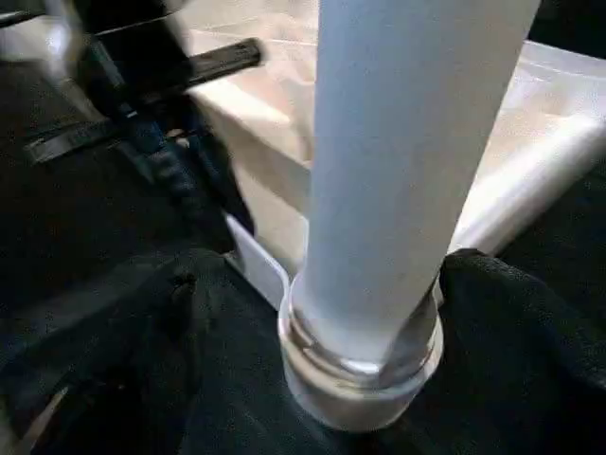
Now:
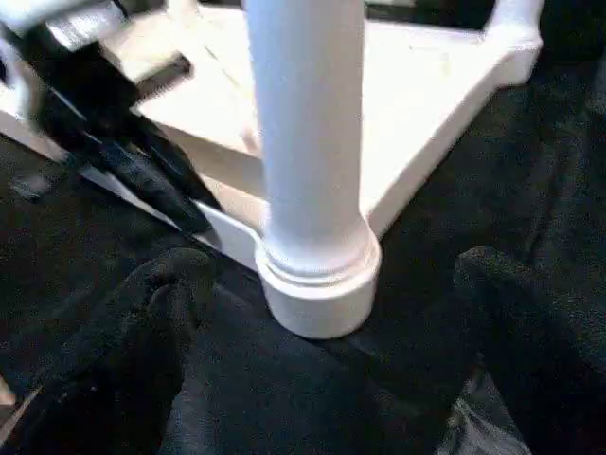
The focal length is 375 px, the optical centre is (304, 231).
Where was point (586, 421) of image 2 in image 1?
on the gripper
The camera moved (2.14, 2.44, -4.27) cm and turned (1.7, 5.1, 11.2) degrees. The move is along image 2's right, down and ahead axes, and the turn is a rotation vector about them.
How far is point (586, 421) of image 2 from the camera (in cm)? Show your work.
Same point in image 1: it moves with the camera, so can't triangulate
Depth: about 5.7 cm
